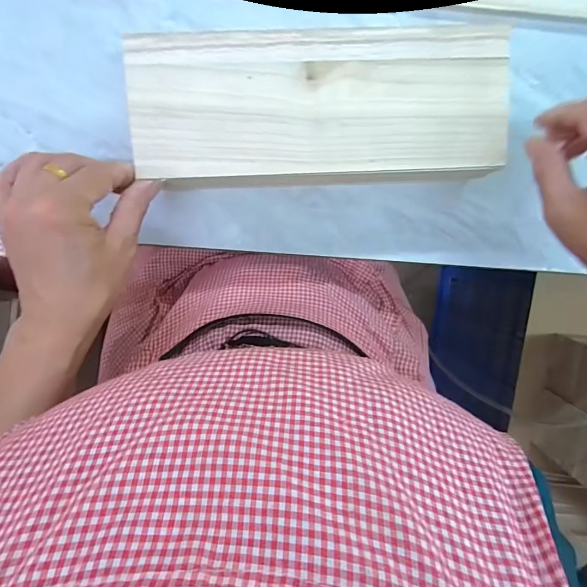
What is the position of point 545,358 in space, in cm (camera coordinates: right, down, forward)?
(44.8, 11.6, 66.8)

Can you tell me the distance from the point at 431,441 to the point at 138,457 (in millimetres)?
123

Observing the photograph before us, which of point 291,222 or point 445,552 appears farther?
point 291,222

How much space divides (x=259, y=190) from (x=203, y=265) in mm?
142

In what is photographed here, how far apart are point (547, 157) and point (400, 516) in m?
0.254

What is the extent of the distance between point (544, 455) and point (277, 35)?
744 millimetres

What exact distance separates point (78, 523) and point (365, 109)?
0.950ft

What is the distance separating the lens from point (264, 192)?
0.345 m

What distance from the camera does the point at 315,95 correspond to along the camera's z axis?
0.906 ft

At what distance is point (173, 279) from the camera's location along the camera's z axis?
0.426m

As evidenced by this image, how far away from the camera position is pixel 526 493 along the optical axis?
16.0cm

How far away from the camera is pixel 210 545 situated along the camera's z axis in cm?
12.7

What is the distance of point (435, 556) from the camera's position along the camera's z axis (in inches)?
4.94

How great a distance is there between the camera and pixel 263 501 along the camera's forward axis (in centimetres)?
13.2

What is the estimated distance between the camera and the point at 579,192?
0.243 meters

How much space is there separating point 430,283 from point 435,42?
2.855ft

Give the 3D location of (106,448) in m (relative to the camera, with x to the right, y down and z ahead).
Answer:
(-0.075, 0.062, 0.151)

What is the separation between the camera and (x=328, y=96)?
0.907ft

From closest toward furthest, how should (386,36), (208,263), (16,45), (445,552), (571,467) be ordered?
1. (445,552)
2. (386,36)
3. (16,45)
4. (208,263)
5. (571,467)

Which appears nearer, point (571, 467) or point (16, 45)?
point (16, 45)

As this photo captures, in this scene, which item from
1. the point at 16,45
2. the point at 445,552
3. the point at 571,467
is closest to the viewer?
the point at 445,552

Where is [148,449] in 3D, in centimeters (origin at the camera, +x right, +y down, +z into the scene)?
(-5.7, 6.1, 14.7)

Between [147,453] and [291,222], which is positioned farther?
[291,222]
